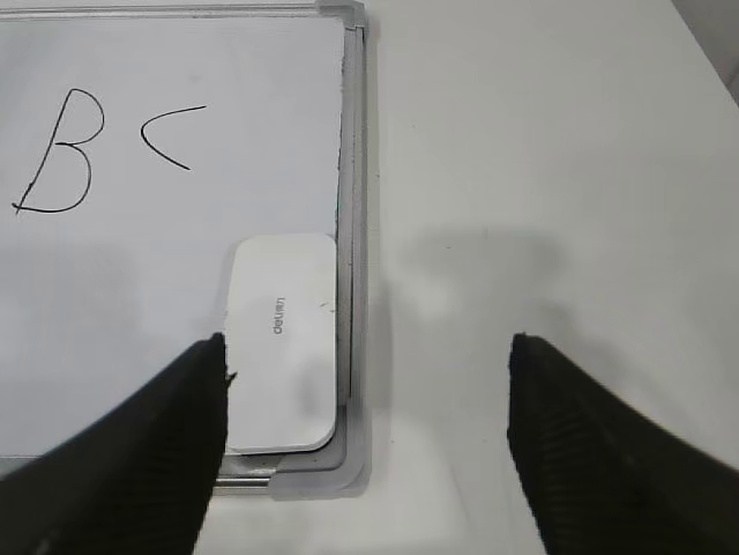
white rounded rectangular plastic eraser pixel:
column 284, row 341
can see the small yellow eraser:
No
